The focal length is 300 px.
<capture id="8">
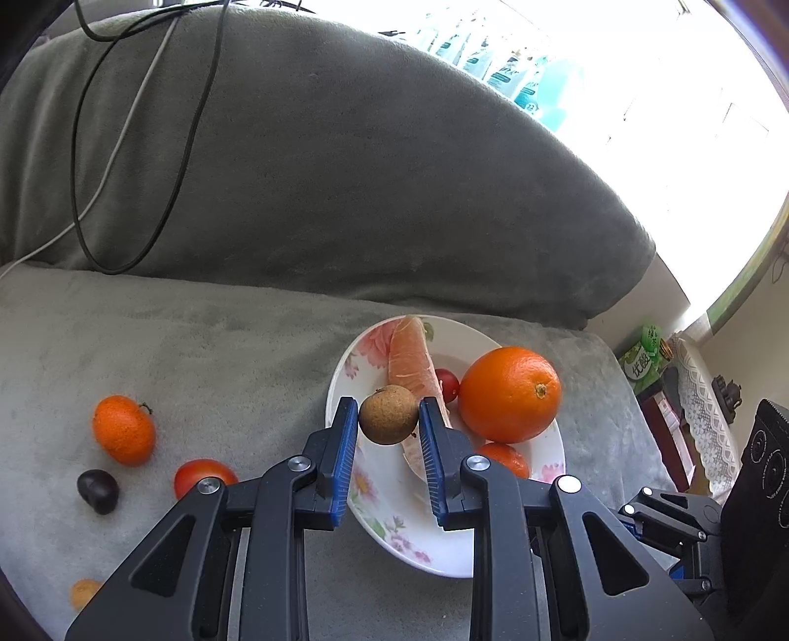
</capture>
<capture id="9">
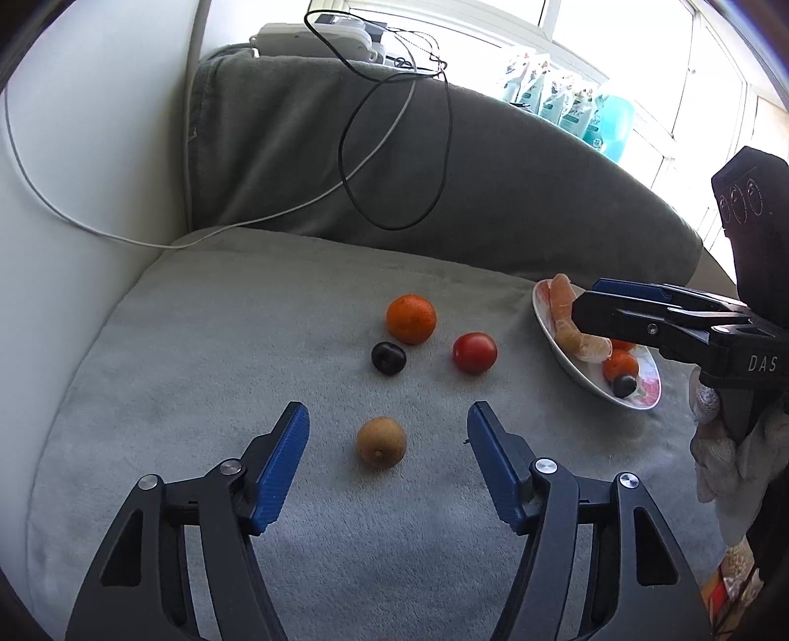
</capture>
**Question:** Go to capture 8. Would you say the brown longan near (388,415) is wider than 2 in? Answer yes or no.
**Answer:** No.

